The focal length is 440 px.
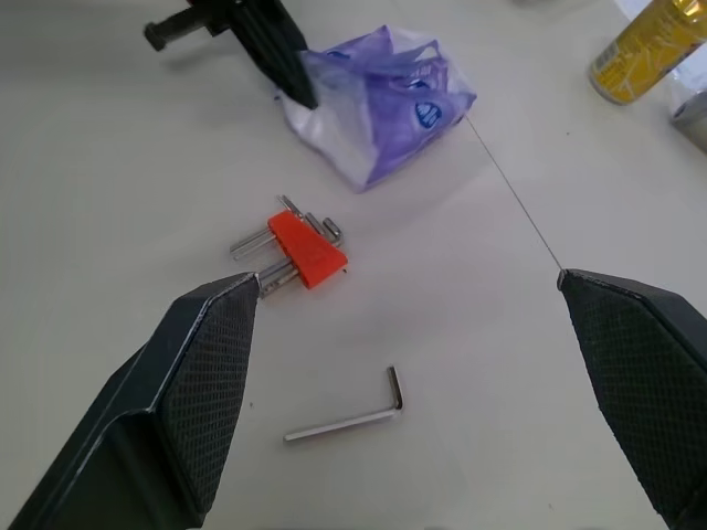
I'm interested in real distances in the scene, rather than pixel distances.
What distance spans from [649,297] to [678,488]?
0.029m

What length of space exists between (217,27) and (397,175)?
0.501 feet

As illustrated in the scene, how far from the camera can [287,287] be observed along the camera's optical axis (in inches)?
9.60

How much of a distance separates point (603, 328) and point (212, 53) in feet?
0.992

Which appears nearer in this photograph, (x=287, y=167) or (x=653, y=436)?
(x=653, y=436)

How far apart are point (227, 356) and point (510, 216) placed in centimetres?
30.2

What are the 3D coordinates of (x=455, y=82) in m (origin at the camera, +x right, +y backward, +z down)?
(0.078, -0.324, -0.131)

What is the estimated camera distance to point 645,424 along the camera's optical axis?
0.237ft

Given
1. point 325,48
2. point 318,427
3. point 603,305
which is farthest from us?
point 325,48

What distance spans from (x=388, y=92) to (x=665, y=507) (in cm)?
26.3

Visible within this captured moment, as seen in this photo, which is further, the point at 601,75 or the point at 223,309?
the point at 601,75

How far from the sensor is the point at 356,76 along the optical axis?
0.276m

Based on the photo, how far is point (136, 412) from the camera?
0.057 m

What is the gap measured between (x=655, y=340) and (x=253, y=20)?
282 millimetres

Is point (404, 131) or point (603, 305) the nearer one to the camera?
point (603, 305)

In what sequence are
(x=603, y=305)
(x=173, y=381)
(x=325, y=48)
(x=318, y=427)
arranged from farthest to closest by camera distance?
(x=325, y=48), (x=318, y=427), (x=603, y=305), (x=173, y=381)

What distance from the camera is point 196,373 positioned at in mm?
68

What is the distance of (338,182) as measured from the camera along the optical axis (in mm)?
292

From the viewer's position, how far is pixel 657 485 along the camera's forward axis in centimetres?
6.9

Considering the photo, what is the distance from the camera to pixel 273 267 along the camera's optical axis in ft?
0.804

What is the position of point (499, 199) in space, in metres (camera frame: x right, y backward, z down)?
(0.118, -0.344, -0.048)

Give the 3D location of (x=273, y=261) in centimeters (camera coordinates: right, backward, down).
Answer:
(-4.3, -24.8, 0.0)

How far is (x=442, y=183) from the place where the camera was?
0.328m
